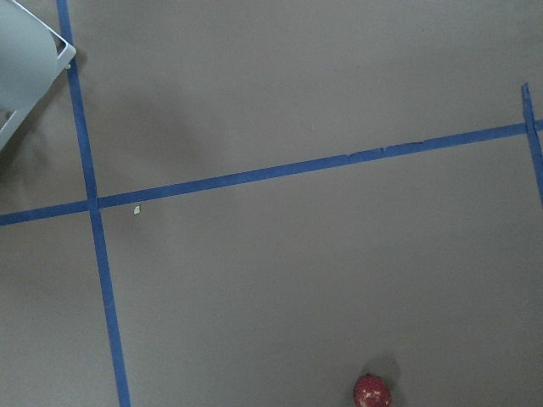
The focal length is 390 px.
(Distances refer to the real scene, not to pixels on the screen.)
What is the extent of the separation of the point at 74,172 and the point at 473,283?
0.371m

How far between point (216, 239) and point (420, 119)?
0.696ft

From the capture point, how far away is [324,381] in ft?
1.139

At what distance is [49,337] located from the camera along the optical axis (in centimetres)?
35.4

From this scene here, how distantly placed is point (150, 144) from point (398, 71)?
0.233 meters

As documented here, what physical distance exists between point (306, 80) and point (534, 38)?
0.210 metres

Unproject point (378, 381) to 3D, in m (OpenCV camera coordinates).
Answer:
(0.089, 0.146, 0.328)

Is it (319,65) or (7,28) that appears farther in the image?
(319,65)

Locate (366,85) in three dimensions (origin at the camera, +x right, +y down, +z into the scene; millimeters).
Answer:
(85, -109, 355)

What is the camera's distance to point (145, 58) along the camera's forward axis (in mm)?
360

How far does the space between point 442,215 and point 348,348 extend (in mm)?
144

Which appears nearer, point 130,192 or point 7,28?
point 7,28

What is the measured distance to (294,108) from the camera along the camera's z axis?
0.356 meters

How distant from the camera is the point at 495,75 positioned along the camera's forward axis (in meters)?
0.353

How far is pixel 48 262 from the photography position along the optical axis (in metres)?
0.357

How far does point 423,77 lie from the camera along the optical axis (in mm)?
355

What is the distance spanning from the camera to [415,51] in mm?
356

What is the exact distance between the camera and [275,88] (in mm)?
357

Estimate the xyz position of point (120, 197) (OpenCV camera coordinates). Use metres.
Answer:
(-0.138, -0.008, 0.358)

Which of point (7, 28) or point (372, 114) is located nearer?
point (7, 28)

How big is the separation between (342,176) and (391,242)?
7.3 cm
